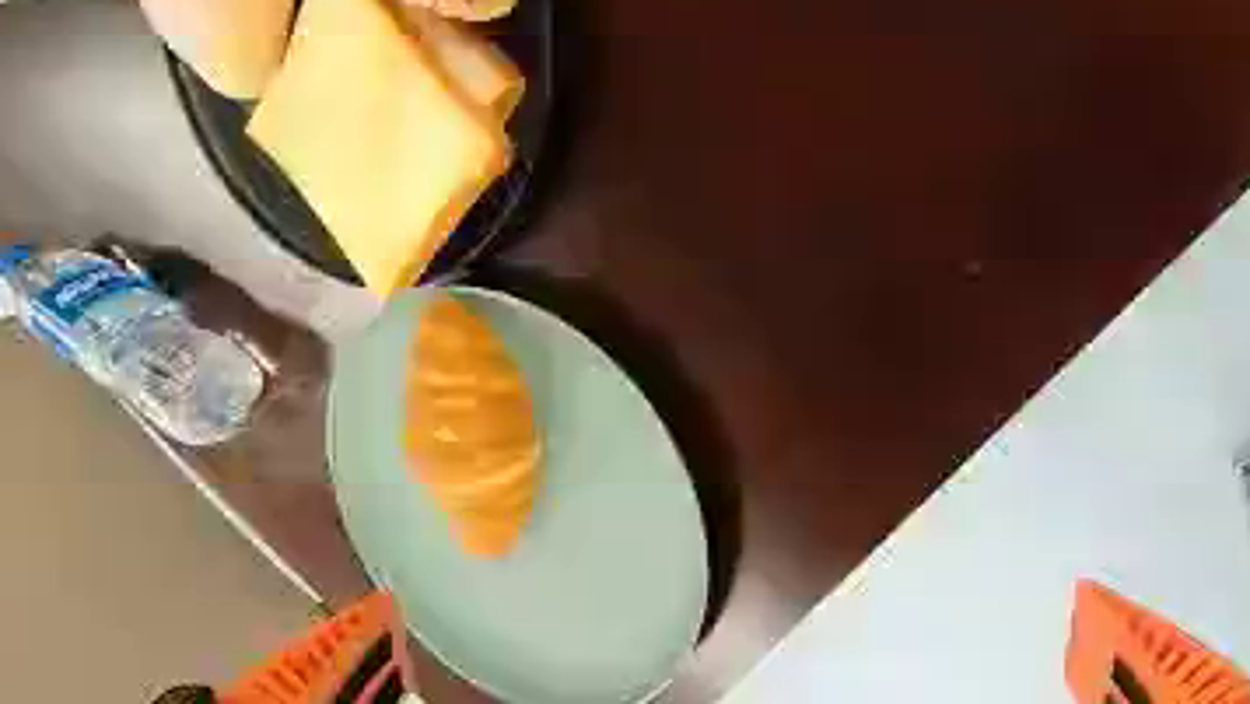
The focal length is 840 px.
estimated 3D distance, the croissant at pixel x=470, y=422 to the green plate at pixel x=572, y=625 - 6 inches
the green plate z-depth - 19 inches
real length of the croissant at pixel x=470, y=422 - 5 inches
